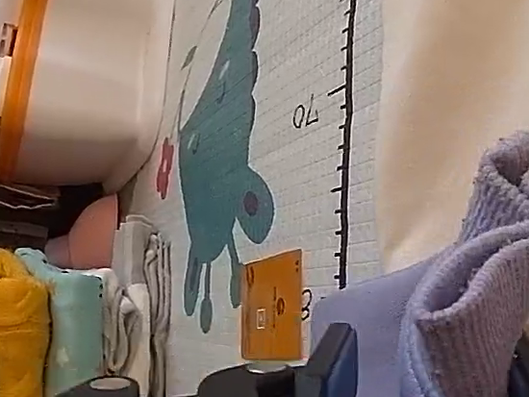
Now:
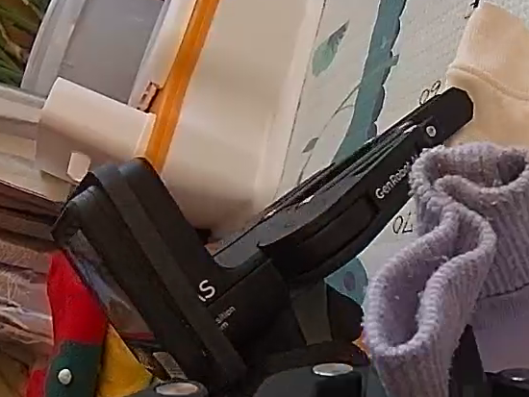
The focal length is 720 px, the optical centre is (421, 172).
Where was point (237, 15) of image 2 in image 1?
out of view
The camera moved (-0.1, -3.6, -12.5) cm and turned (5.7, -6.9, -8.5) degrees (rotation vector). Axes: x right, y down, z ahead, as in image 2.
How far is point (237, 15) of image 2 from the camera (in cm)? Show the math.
Same point in image 1: out of view, so can't triangulate
Depth by eye ≈ 85.6 cm
